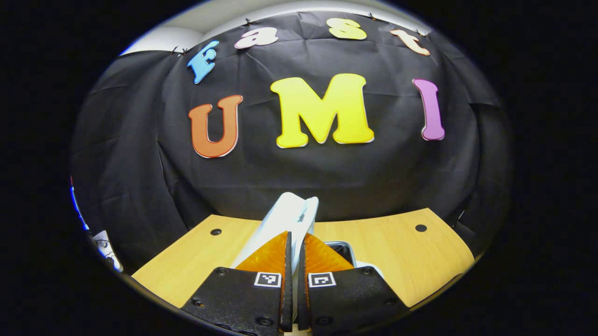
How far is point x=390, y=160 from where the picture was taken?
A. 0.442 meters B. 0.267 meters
A.
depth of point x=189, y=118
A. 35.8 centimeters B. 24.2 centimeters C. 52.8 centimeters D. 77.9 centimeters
C.
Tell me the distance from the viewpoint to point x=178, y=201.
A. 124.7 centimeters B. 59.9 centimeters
B.
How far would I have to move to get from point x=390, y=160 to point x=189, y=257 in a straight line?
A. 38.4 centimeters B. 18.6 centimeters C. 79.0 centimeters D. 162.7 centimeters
C.
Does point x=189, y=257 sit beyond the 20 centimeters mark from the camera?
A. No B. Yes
B.
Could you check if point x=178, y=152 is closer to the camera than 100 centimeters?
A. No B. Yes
B.
